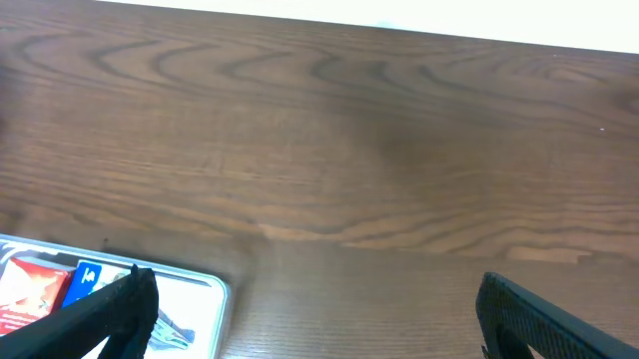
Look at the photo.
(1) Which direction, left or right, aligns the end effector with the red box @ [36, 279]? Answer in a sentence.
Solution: To bring the tool in line with the red box @ [36, 279], nudge it left.
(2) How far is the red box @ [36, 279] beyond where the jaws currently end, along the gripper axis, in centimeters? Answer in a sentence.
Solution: The along-axis distance from the fingertips to the red box @ [36, 279] works out to 19.9 cm.
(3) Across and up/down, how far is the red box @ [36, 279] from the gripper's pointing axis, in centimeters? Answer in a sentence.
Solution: In the gripper's own frame, pointing the fingers straight at the red box @ [36, 279] calls for a shift of 30.8 cm left and 17.6 cm down.
